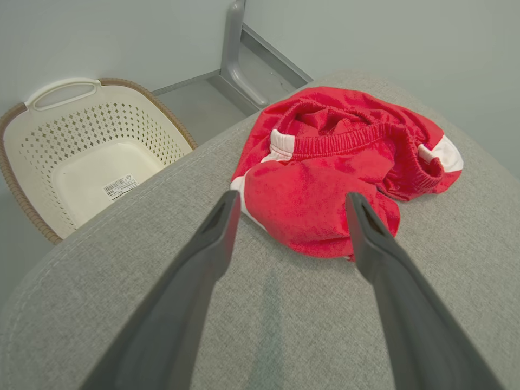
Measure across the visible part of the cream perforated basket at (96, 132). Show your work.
True span ≈ 26.5 cm
Opposite edges: (12, 191), (152, 94)
Span in the image = sqrt((152 - 12)^2 + (191 - 94)^2) = 170 px
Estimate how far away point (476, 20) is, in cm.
49.4
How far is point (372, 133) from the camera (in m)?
0.220
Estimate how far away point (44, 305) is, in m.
0.152
